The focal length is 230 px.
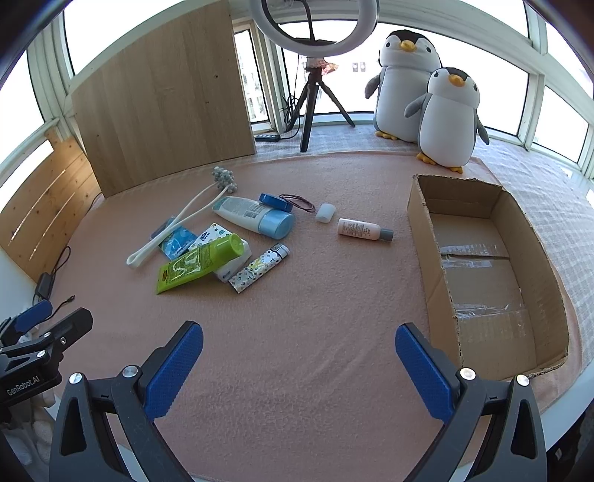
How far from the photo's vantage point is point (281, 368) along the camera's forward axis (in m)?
0.205

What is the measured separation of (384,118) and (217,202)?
415 mm

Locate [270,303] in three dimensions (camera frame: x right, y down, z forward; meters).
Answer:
(-0.032, 0.051, 0.252)

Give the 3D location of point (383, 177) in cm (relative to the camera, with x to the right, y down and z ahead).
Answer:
(15.0, -14.0, 36.5)

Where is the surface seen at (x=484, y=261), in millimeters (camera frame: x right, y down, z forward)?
(248, 5, 231)

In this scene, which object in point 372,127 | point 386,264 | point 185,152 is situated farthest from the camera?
point 372,127

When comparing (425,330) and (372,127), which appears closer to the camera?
(425,330)

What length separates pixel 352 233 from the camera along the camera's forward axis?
28.3cm

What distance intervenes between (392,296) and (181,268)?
260 mm

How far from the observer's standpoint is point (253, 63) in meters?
0.413

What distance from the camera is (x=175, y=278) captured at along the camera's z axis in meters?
0.270

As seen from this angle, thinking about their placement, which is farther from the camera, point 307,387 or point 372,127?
point 372,127

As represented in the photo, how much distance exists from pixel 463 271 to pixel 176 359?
0.298 meters

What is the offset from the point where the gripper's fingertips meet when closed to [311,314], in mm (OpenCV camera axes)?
(13, 24, 107)

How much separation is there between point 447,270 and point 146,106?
69.2 centimetres

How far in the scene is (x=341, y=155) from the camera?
16.89 inches

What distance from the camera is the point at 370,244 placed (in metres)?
0.282

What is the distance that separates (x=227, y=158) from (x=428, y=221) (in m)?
0.461

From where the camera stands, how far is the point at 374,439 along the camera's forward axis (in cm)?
14.9

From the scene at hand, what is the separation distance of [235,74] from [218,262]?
0.409 meters

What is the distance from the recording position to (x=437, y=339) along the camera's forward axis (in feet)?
0.573

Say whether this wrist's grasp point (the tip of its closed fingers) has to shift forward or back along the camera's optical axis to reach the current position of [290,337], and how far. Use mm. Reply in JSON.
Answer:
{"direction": "forward", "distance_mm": 95}

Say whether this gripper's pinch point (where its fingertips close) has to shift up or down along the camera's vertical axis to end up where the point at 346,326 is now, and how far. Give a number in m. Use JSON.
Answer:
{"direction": "down", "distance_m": 0.034}

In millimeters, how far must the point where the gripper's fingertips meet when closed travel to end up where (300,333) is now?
105

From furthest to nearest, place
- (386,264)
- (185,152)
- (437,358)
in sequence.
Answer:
(185,152), (386,264), (437,358)

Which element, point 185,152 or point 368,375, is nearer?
point 368,375

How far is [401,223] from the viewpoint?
0.297 m
